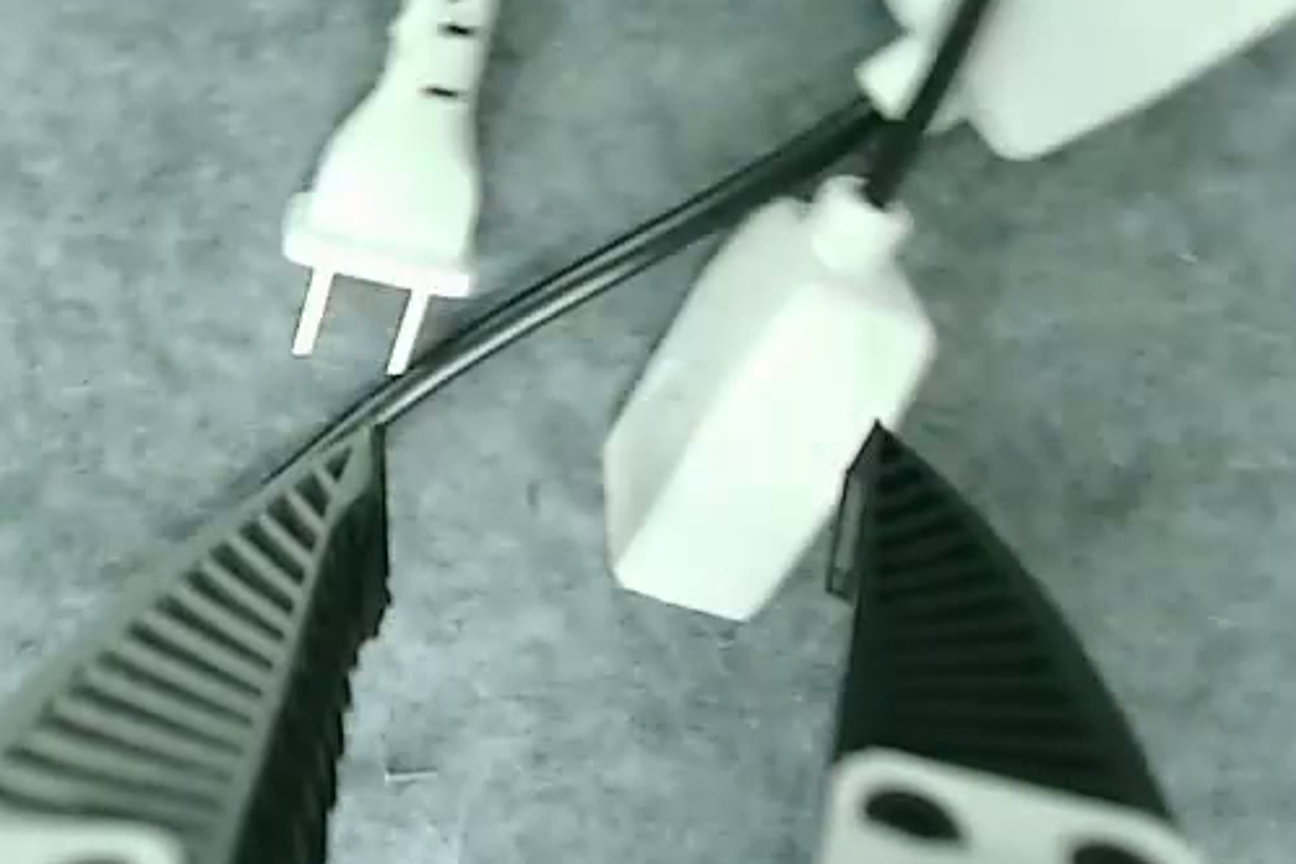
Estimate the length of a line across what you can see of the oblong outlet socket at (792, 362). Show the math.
True size ≈ 5.8 cm
Opposite edges: (647, 594), (886, 212)
Apparent size = √((886 - 647)² + (594 - 212)²) = 451 px
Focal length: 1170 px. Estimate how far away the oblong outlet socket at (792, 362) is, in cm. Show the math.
Distance from the camera = focal length × true size / apparent size = 1170 × 5.8 / 451 = 15.0 cm
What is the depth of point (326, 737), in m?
0.099
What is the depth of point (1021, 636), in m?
0.092
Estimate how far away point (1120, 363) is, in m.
0.174
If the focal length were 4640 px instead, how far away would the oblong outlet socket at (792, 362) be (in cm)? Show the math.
Distance from the camera = focal length × true size / apparent size = 4640 × 5.8 / 451 = 59.7 cm
